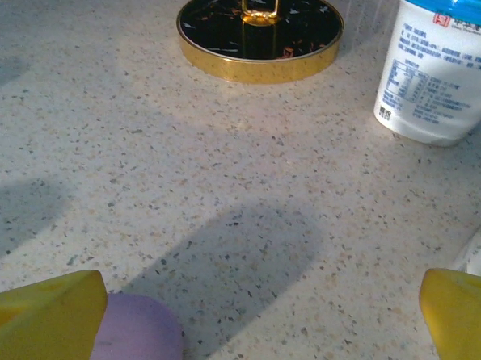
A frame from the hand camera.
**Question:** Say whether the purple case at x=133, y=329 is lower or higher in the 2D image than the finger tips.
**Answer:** lower

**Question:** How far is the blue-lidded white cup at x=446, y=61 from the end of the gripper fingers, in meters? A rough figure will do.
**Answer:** 0.16 meters

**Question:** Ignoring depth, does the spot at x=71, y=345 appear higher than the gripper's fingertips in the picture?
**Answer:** no

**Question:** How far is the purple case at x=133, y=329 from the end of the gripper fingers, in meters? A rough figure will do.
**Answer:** 0.07 meters

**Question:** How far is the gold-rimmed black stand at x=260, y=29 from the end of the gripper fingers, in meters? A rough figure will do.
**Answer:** 0.25 meters

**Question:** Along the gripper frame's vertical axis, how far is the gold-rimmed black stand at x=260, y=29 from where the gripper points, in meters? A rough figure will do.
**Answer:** 0.06 meters up

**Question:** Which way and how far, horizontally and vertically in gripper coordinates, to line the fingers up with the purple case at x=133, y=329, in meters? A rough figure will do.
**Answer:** 0.05 meters left and 0.04 meters down

